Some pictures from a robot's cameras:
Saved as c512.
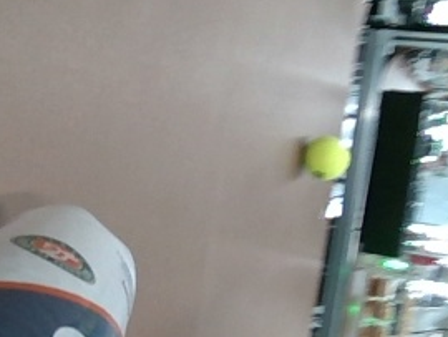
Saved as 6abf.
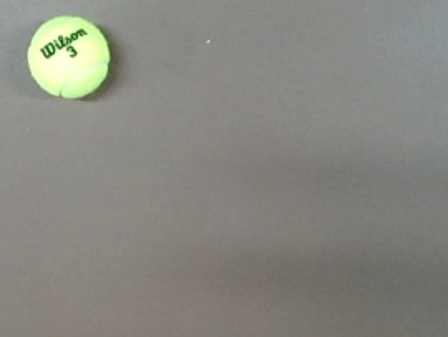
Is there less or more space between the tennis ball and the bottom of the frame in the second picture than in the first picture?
more
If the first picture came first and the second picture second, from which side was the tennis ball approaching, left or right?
right
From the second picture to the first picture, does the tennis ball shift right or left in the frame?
right
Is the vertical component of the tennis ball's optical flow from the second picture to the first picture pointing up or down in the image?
down
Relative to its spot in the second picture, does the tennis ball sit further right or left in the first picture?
right
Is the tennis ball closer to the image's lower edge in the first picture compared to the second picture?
yes
